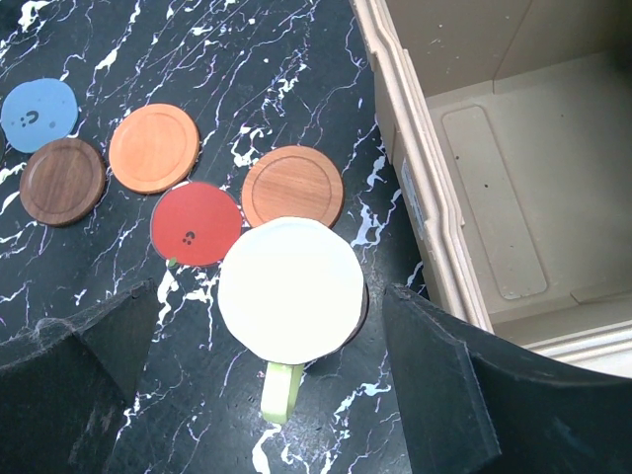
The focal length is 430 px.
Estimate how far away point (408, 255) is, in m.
0.351
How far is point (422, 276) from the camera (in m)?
0.346
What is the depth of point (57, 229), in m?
0.410
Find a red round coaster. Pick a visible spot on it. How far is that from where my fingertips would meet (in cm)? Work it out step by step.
Where the fingertips would meet: at (266, 292), depth ~ 14.9 cm
Red round coaster: at (197, 217), depth ~ 38.6 cm
Forward = object depth - fingertip depth = 38.6 - 14.9 = 23.7 cm
Right of the fingertips ~ -7.5 cm
Down from the fingertips ~ -3.9 cm
Total distance = sqrt(forward**2 + right**2 + down**2) = sqrt(23.7**2 + (-7.5)**2 + (-3.9)**2) = 25.2 cm
